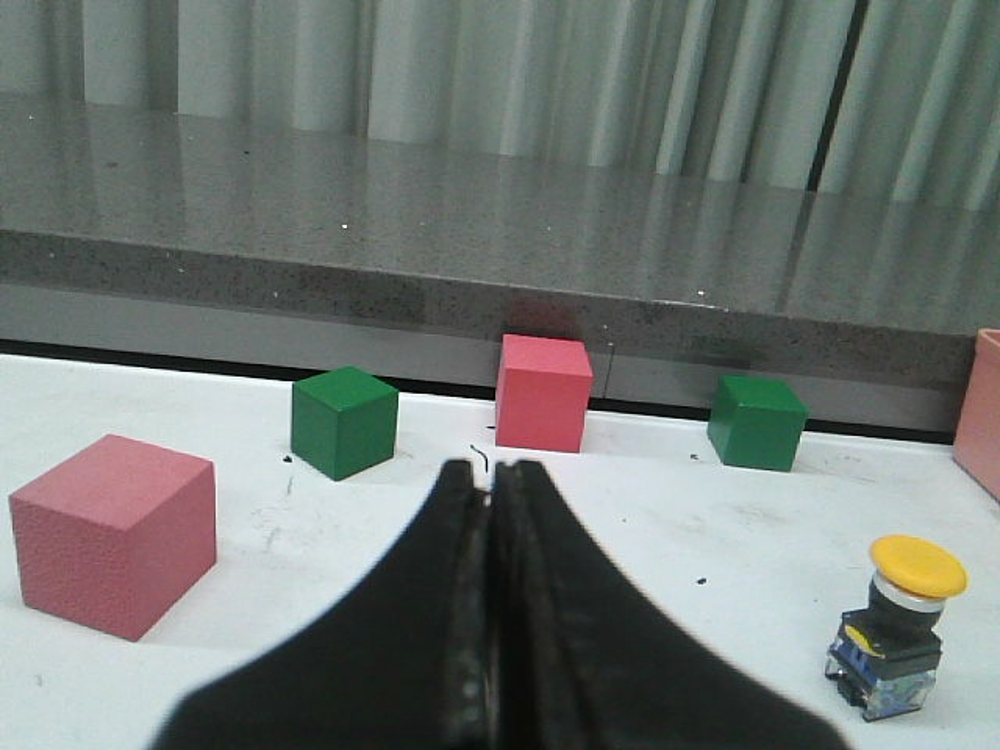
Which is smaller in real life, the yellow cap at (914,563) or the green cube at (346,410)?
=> yellow cap
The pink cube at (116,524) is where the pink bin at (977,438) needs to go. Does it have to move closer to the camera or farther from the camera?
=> closer
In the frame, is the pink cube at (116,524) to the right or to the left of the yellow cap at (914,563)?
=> left
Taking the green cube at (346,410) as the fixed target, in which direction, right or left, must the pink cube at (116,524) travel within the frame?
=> right
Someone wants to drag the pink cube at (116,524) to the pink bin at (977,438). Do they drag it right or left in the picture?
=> right
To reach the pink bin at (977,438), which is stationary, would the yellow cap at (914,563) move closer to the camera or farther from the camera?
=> farther
